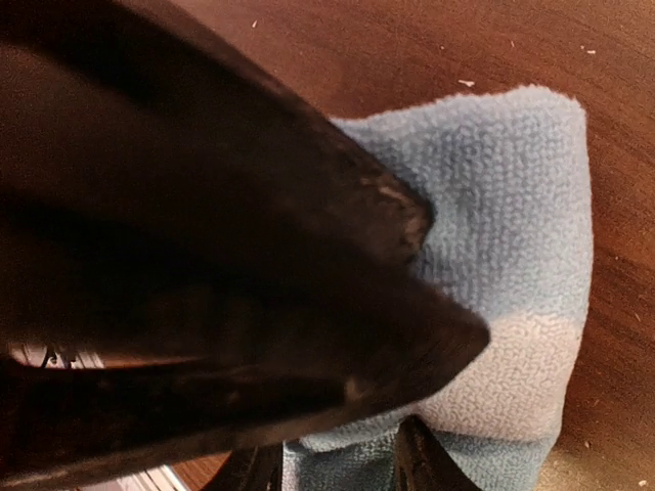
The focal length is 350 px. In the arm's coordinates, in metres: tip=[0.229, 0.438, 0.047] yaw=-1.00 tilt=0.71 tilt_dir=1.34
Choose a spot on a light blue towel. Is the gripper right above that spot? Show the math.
Light blue towel: pixel (498, 163)
Where the gripper would land: (338, 429)
Offset right in the picture ≈ 0.047 m
Offset up in the picture ≈ 0.065 m
Picture right, in the arm's axes = (cos(yaw), sin(yaw)) = (cos(-1.00), sin(-1.00)) = (0.540, -0.841)
Picture up, in the arm's axes = (-sin(yaw), cos(yaw)) = (0.841, 0.540)
Move = offset right * picture right + offset up * picture up = 0.047 * (0.540, -0.841) + 0.065 * (0.841, 0.540) = (0.080, -0.004) m
New position = tip + move = (0.229, 0.438) + (0.080, -0.004) = (0.309, 0.434) m
Length of the move = sqrt(0.080^2 + (-0.004)^2) = 0.080 m
Lined up (within 0.02 m)? 0.080 >= 0.02, so no
